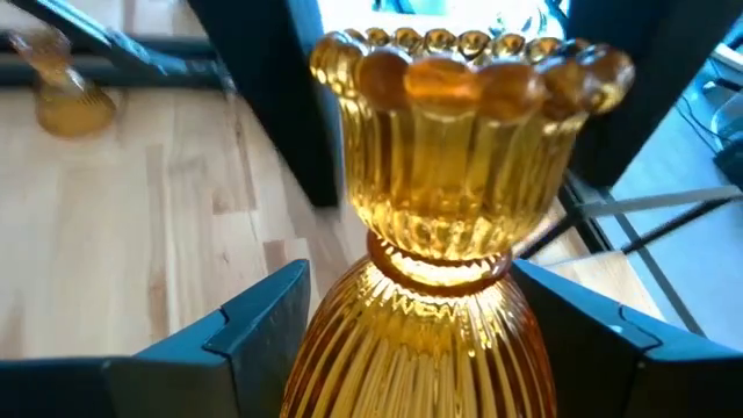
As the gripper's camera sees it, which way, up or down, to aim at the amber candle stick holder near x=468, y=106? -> Direction: up.
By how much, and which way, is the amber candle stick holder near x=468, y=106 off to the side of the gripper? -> Looks like 0.3 centimeters to the right.
